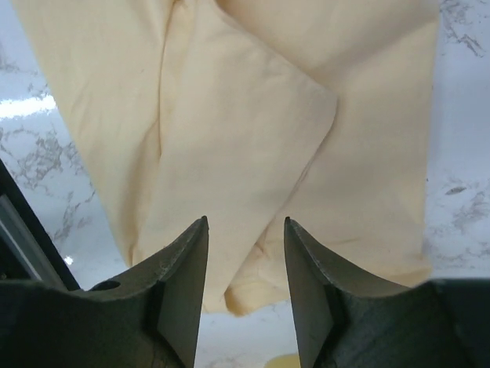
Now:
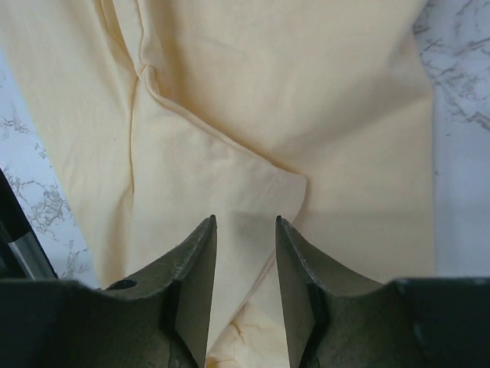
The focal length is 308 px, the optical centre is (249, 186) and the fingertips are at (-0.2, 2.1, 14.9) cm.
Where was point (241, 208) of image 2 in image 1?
[284, 126]
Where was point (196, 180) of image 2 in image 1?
[246, 99]
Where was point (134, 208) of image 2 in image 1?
[166, 140]
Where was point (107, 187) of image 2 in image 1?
[129, 123]
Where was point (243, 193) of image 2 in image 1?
[288, 110]
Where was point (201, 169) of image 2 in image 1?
[253, 88]
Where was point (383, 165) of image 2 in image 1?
[396, 82]
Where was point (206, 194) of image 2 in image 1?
[253, 114]
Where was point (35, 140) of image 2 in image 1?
[29, 79]
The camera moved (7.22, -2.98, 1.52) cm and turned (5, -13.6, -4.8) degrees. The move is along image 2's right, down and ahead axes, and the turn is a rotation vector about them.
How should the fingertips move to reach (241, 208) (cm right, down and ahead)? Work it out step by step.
Match in image 1: (284, 126)
Lens distortion: small
Corrected for the turn = (284, 126) rotated by (-5, 13.6, 4.8) degrees = (365, 157)
Parallax in x = 365 - 241 = 124 px
Pixels from centre = 365 - 249 = 116 px
Depth = (focal length * move right - pixels from centre * move ahead) / parallax = (308 * 7.22 - 116 * 1.52) / 124 = (2223.76 - 176.32) / 124 = 2047.44 / 124 = 16.5 cm
Right of the camera = (x - centre x) * depth / focal length = (241 - 249) * 16.5 / 308 = -0.4 cm
Down from the camera = (y - centre y) * depth / focal length = (208 - 186) * 16.5 / 308 = 1.2 cm
From the fingertips = (right, down, depth) - fingertips = (-0.4, 1.2, 16.5) - (-0.2, 2.1, 14.9) = (-0.2, -0.9, 1.6) cm
Is that point where the fingertips would close? no
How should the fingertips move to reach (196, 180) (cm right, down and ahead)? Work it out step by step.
Match in image 1: (246, 99)
Lens distortion: small
Corrected for the turn = (246, 99) rotated by (-5, 13.6, 4.8) degrees = (326, 129)
Parallax in x = 326 - 196 = 130 px
Pixels from centre = 326 - 249 = 77 px
Depth = (focal length * move right - pixels from centre * move ahead) / parallax = (308 * 7.22 - 77 * 1.52) / 130 = (2223.76 - 117.04) / 130 = 2106.72 / 130 = 16.2 cm
Right of the camera = (x - centre x) * depth / focal length = (196 - 249) * 16.2 / 308 = -2.8 cm
Down from the camera = (y - centre y) * depth / focal length = (180 - 186) * 16.2 / 308 = -0.3 cm
From the fingertips = (right, down, depth) - fingertips = (-2.8, -0.3, 16.2) - (-0.2, 2.1, 14.9) = (-2.6, -2.4, 1.3) cm
Is that point where the fingertips would close? no
